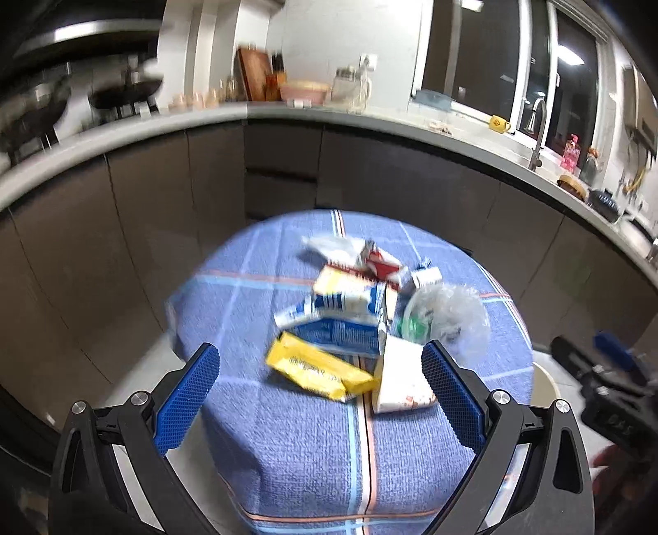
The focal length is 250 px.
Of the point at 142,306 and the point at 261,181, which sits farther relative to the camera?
the point at 261,181

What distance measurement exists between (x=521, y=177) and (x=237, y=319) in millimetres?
967

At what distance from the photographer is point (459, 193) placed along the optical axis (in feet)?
2.562

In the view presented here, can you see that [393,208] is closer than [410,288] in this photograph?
No

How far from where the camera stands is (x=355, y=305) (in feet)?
0.837

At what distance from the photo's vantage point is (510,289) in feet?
2.933

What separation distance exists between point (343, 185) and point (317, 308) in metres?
0.773

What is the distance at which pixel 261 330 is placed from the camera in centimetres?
29.8

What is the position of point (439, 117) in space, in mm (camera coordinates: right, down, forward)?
(636, -875, 1078)

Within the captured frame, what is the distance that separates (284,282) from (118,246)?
0.577m

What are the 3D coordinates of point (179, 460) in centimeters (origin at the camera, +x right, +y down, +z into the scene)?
(-47.2, 60.2, 55.9)

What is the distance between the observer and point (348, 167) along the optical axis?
884 millimetres

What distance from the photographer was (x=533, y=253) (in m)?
0.765

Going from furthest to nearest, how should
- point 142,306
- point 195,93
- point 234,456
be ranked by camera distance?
point 195,93
point 142,306
point 234,456

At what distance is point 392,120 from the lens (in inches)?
28.64

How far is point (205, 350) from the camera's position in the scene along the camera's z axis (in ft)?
0.324

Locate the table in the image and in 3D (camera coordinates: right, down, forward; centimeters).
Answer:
[288, 452], at (-3.1, 15.8, 18.4)

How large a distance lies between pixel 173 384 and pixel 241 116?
1080mm
